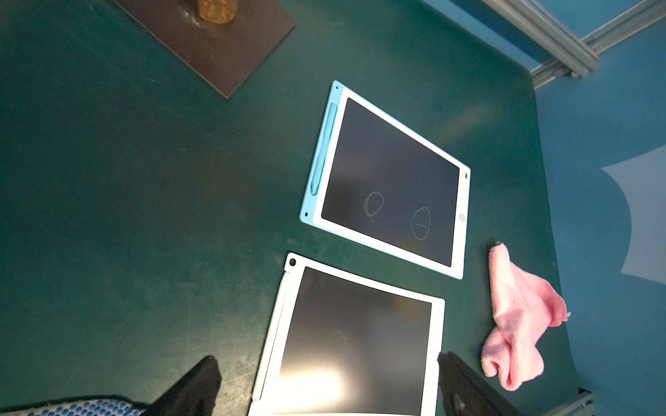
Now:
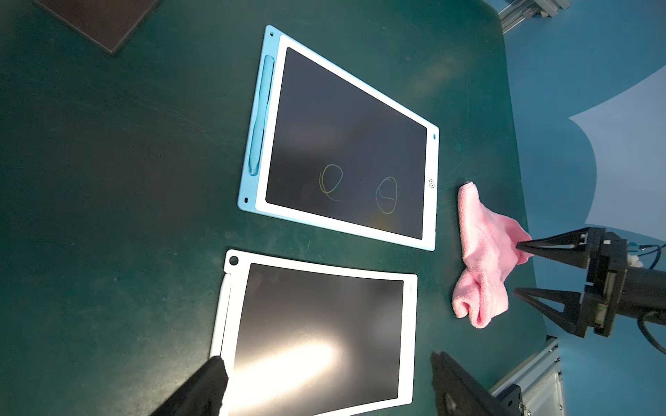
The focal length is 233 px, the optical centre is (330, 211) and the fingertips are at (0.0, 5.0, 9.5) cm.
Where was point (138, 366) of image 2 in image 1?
[214, 337]
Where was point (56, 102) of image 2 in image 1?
[188, 131]
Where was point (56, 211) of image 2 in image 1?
[177, 207]
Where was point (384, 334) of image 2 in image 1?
[411, 349]
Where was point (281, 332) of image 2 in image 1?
[324, 331]
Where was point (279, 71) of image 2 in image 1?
[340, 115]
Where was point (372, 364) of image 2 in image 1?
[399, 377]
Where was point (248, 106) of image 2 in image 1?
[314, 140]
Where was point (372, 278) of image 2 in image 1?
[404, 296]
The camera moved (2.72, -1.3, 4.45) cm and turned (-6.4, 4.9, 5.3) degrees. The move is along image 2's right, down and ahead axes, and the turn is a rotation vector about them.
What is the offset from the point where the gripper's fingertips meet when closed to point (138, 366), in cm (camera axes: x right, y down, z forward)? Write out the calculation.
Match in image 1: (214, 337)
Lens distortion: small
With the camera's turn undone = (214, 337) rotated by (6.4, -4.9, -5.3) degrees = (206, 321)
Parallax in x = 206 - 138 = 68 px
Pixels from centre = 206 - 330 = -124 px
Depth = (focal length * move right - pixels from centre * move ahead) / parallax = (233 * 2.72 - (-124) * 4.45) / 68 = (633.76 - (-551.8)) / 68 = 1185.56 / 68 = 17.4 cm
Right of the camera: about -14.4 cm
Down from the camera: about 10.9 cm
From the fingertips = (right, down, depth) - fingertips = (-14.4, 10.9, 17.4) - (0.0, 5.0, 9.5) = (-14.4, 5.9, 7.9) cm
Would closing now pinch that exact spot? no
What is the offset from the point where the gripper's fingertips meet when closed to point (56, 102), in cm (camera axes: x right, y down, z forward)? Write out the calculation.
Match in image 1: (188, 131)
Lens distortion: small
With the camera's turn undone = (188, 131) rotated by (6.4, -4.9, -5.3) degrees = (143, 111)
Parallax in x = 143 - 56 = 87 px
Pixels from centre = 143 - 330 = -187 px
Depth = (focal length * move right - pixels from centre * move ahead) / parallax = (233 * 2.72 - (-187) * 4.45) / 87 = (633.76 - (-832.15)) / 87 = 1465.91 / 87 = 16.8 cm
Right of the camera: about -19.9 cm
Down from the camera: about -7.5 cm
From the fingertips = (right, down, depth) - fingertips = (-19.9, -7.5, 16.8) - (0.0, 5.0, 9.5) = (-19.9, -12.5, 7.3) cm
Would closing now pinch that exact spot? no
